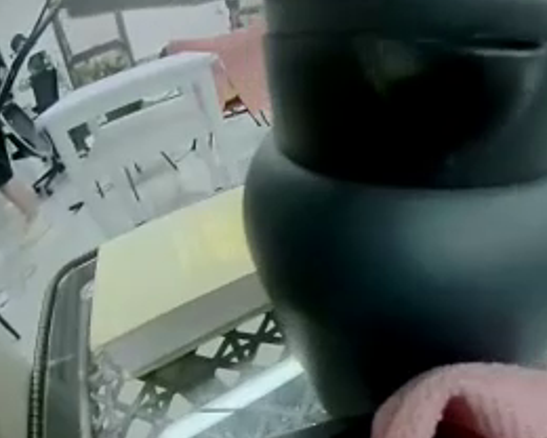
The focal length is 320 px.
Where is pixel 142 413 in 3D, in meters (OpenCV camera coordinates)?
(-0.113, 0.146, 0.233)

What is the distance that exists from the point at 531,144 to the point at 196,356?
10.75 inches

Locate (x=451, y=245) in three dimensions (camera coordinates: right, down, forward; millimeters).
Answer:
(51, 7, 82)

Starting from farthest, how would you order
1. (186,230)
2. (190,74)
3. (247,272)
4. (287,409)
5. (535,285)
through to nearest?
(190,74)
(186,230)
(247,272)
(287,409)
(535,285)

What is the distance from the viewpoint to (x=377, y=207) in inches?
3.68

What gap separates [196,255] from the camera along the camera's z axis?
281mm

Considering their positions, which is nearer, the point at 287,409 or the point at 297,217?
the point at 297,217

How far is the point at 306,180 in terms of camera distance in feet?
0.35

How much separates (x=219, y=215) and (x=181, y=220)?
4.3 centimetres

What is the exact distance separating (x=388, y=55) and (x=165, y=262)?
0.25m

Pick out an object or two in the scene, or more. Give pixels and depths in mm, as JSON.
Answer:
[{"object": "kettle", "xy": [415, 167], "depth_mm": 92}]

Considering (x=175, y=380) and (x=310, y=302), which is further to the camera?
(x=175, y=380)

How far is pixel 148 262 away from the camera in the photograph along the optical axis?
0.960 ft

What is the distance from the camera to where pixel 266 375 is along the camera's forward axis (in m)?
0.23

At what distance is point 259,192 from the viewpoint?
0.380 ft

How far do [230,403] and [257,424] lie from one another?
0.094 ft

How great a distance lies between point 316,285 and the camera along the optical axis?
100 mm

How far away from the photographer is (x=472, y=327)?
8.0cm
